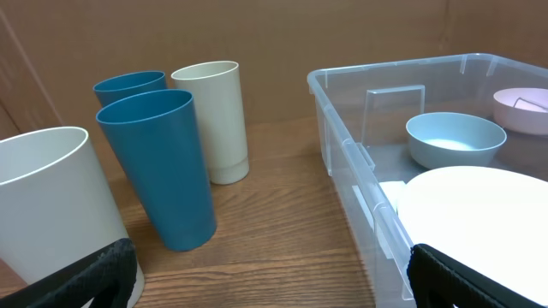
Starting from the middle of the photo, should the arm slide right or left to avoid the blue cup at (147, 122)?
right
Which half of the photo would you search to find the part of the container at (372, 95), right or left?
right
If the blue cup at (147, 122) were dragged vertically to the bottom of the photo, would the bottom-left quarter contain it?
yes
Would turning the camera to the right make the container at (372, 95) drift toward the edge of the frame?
no
